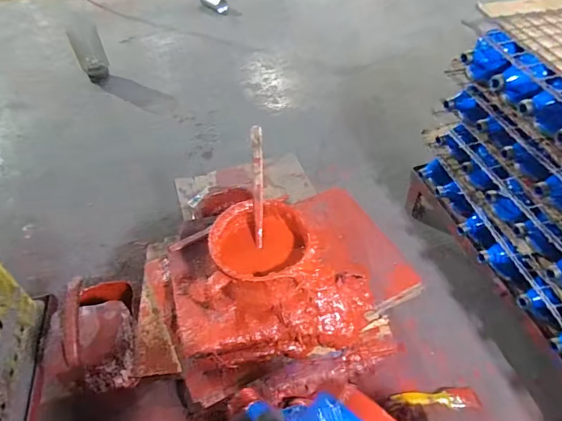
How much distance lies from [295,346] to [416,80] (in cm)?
126.7

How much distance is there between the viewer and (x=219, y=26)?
7.598 ft

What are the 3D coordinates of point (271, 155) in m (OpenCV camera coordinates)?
(-0.037, -0.203, 1.501)

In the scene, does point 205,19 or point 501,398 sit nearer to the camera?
point 501,398

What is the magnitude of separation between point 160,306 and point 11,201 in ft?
3.843

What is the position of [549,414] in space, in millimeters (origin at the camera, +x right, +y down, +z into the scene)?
(541, 411, 815)

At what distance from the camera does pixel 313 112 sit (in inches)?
64.12

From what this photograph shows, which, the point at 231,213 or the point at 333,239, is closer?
the point at 231,213

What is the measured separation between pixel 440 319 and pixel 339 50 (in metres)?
1.330

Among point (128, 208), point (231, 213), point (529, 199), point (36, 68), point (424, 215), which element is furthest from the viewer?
point (36, 68)

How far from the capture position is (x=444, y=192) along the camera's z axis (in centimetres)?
98.5

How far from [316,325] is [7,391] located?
628 mm

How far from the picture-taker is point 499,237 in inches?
32.40

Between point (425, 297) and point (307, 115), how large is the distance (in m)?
0.891

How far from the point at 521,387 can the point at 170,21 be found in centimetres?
254.6

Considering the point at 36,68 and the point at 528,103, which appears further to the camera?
the point at 36,68

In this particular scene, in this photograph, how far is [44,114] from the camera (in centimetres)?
184.0

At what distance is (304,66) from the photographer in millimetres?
1874

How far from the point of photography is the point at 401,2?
2268mm

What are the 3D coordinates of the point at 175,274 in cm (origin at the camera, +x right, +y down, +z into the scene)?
(-17.1, 10.4, 65.3)

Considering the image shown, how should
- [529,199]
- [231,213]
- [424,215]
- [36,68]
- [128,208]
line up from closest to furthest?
[231,213], [529,199], [424,215], [128,208], [36,68]

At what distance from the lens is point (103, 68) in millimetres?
1911

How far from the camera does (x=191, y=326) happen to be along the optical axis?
0.578 metres
